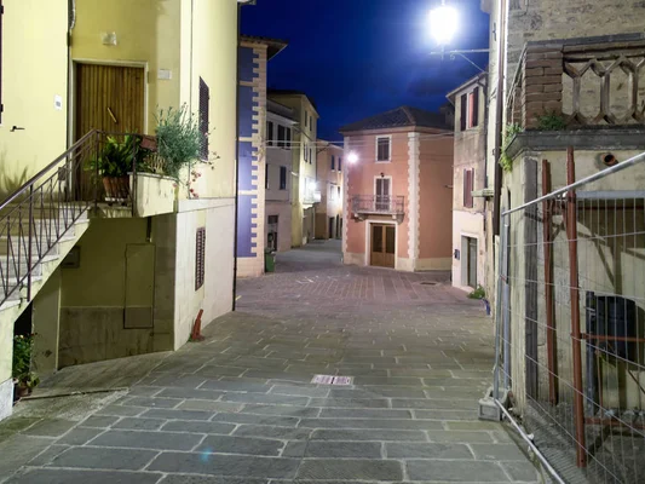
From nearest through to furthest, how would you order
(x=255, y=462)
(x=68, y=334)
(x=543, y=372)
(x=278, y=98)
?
(x=255, y=462), (x=543, y=372), (x=68, y=334), (x=278, y=98)

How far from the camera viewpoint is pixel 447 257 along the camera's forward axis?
1198 inches

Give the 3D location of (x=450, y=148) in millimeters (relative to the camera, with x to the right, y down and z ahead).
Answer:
(6924, -5062, 30357)

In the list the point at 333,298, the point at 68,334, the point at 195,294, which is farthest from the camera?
the point at 333,298

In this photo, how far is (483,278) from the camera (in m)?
20.1

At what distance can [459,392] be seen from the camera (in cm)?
723

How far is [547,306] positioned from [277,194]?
101 feet

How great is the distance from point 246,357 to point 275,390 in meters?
2.29

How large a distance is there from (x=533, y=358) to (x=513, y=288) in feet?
3.77

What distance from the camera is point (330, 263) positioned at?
3184cm

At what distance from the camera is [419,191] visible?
29.8m

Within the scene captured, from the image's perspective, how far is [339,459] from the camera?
15.2 feet

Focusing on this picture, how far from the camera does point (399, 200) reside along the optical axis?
30296 millimetres

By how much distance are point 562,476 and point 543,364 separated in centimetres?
208

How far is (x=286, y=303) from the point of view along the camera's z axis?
57.7 ft

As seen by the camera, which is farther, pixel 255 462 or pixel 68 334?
pixel 68 334

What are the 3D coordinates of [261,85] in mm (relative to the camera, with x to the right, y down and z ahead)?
(-2742, -7111, 25628)

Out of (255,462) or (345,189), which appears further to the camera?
(345,189)

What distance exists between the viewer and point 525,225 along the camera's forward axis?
238 inches

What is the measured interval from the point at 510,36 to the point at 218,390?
809cm

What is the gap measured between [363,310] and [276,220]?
67.5ft

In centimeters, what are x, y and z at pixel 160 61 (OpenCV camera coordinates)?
(-272, -304, 952)

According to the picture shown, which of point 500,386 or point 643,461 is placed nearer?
point 643,461
